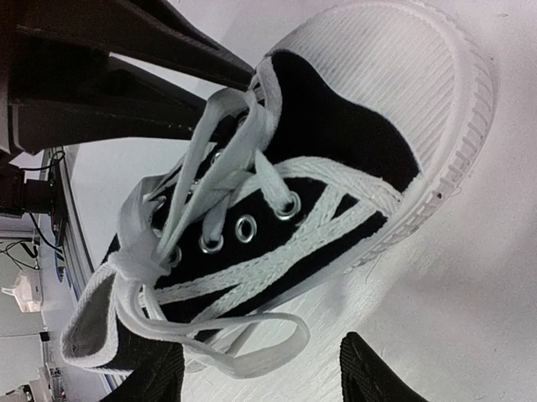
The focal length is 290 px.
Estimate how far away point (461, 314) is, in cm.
8.6
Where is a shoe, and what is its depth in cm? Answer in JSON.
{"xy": [362, 117], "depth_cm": 7.6}
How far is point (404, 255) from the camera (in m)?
0.104
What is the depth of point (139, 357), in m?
0.108
